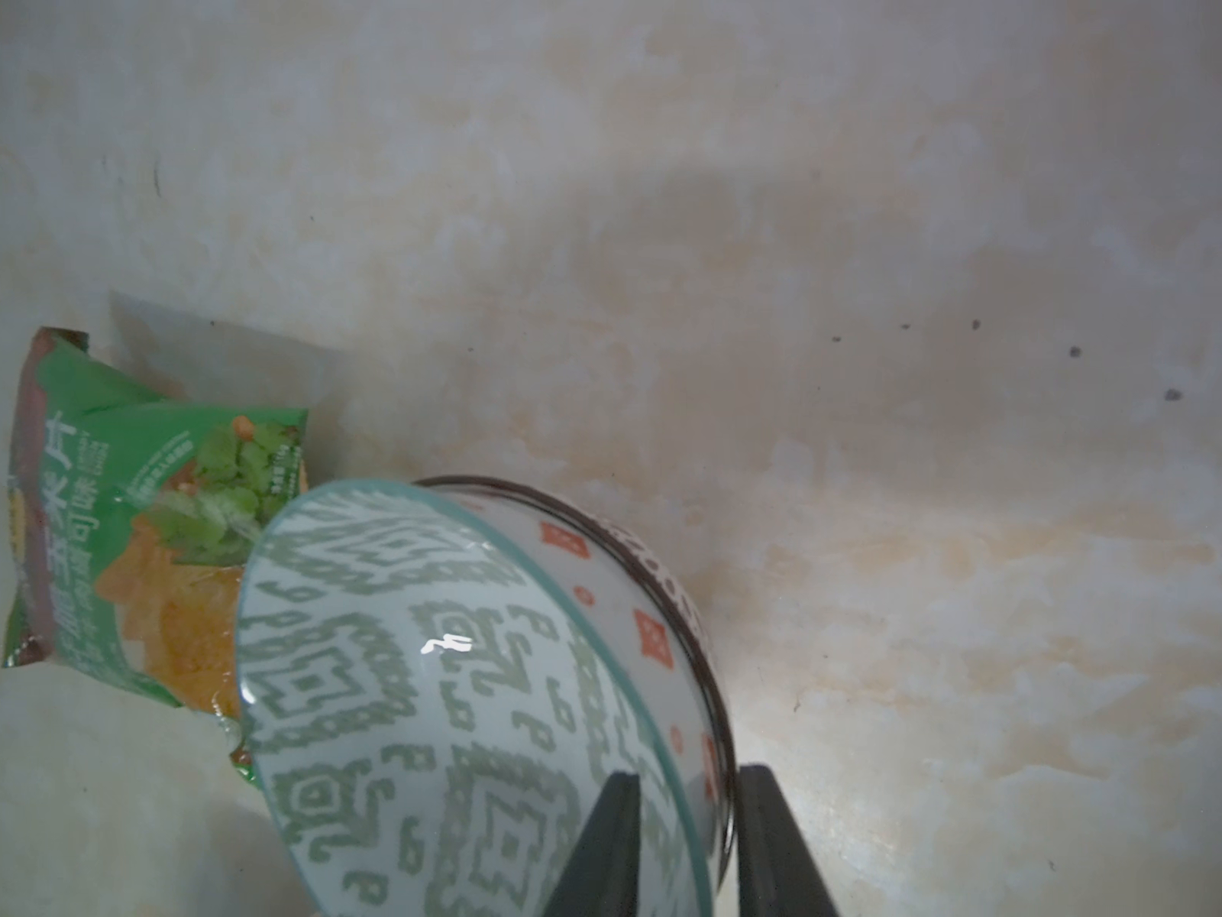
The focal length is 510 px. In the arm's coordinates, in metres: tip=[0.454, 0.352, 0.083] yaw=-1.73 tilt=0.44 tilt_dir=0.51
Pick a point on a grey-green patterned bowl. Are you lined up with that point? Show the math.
Grey-green patterned bowl: pixel (444, 711)
Going straight down, the gripper lands at: (740, 630)
Offset right in the image: about -0.066 m
Offset up in the image: about -0.010 m
Image right, in the arm's axes = (cos(yaw), sin(yaw)) = (cos(-1.73), sin(-1.73)) = (-0.159, -0.987)
Image up, in the arm's axes = (-sin(yaw), cos(yaw)) = (0.987, -0.159)
Move = offset right * image right + offset up * image up = -0.066 * (-0.159, -0.987) + (-0.010) * (0.987, -0.159) = (0.001, 0.067) m
Goal = tip + move = (0.454, 0.352) + (0.001, 0.067) = (0.455, 0.419) m
Distance to move = sqrt(0.001^2 + 0.067^2) = 0.067 m
Lined up (within 0.02 m)? 0.067 >= 0.02, so no
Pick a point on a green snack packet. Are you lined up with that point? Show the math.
Green snack packet: pixel (149, 485)
Going straight down, the gripper lands at: (740, 630)
Offset right in the image: about -0.167 m
Offset up in the image: about 0.040 m
Image right, in the arm's axes = (cos(yaw), sin(yaw)) = (cos(-1.73), sin(-1.73)) = (-0.159, -0.987)
Image up, in the arm's axes = (-sin(yaw), cos(yaw)) = (0.987, -0.159)
Move = offset right * image right + offset up * image up = -0.167 * (-0.159, -0.987) + 0.040 * (0.987, -0.159) = (0.066, 0.158) m
Goal = tip + move = (0.454, 0.352) + (0.066, 0.158) = (0.520, 0.510) m
Distance to move = sqrt(0.066^2 + 0.158^2) = 0.171 m
Lined up (within 0.02 m)? 0.171 >= 0.02, so no
